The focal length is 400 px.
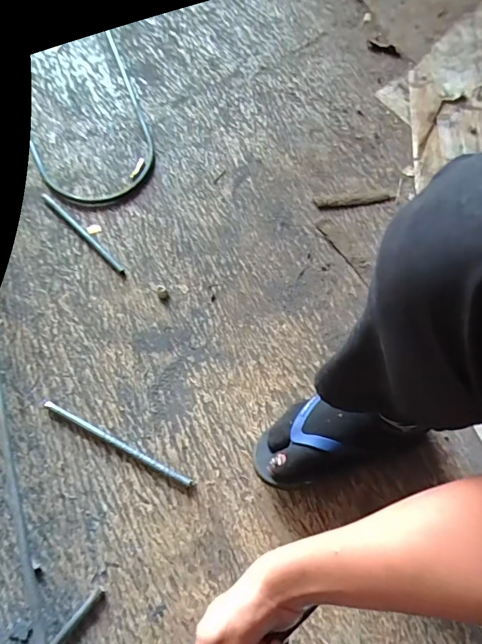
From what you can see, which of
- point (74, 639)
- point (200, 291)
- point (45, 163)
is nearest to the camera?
point (74, 639)

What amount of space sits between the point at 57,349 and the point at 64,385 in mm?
64

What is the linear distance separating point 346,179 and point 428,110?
0.249 m

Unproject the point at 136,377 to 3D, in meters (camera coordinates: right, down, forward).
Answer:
(-0.166, 0.087, 0.635)

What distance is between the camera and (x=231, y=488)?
566mm

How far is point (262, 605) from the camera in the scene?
32.3cm

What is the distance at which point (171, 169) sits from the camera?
0.809 meters

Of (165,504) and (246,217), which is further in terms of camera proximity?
(246,217)

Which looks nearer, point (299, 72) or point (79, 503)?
point (79, 503)

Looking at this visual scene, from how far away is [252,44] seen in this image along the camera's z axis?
0.994 m

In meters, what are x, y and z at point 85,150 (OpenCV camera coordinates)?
(-0.325, -0.360, 0.839)

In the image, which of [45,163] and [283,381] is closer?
[283,381]

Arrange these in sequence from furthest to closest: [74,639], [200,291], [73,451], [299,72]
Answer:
[299,72], [200,291], [73,451], [74,639]

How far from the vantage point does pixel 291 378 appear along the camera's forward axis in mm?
628

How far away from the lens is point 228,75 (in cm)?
93.3

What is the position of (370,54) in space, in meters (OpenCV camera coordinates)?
(0.304, -0.629, 0.941)

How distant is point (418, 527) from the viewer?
269 millimetres

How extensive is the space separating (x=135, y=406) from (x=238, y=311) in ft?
0.742

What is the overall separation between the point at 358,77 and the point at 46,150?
699 millimetres

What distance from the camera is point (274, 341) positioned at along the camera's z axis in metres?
0.653

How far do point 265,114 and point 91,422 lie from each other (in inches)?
28.10

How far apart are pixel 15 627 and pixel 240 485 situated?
327 mm

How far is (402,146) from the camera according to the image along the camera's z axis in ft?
2.625
